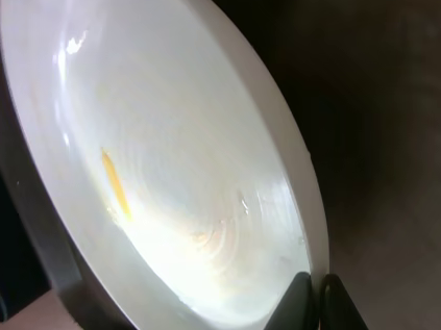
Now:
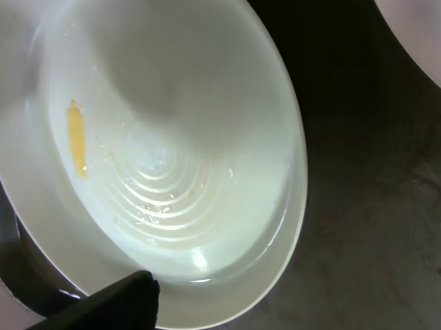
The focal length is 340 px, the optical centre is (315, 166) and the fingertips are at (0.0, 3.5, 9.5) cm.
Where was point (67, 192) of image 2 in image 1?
[121, 237]
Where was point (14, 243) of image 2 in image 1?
[80, 283]
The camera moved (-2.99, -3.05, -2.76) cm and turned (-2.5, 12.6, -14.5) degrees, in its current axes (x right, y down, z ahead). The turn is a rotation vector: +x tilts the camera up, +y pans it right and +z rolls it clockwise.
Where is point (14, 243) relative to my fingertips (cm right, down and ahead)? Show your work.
Same point in image 1: (80, 283)
Lens distortion: small
Without the rotation = (80, 283) rotated by (2.5, -12.6, 14.5) degrees = (-75, 205)
Parallax in x = -75 − 14 = -89 px
Pixels from centre = -75 − 315 = -390 px
Depth = (focal length × move right − pixels from centre × move ahead) ÷ parallax = (340 × (-2.99) − (-390) × (-2.76)) ÷ (-89) = (-1016.6 − 1076.4) ÷ (-89) = -2093 ÷ (-89) = 23.5 cm
Right of the camera ≈ -21.2 cm
Down from the camera ≈ 5.4 cm
Offset = (right, down, depth) − fingertips = (-21.2, 5.4, 23.5) − (0.0, 3.5, 9.5) = (-21.2, 1.9, 14.0) cm
Is that point where the fingertips would close? no
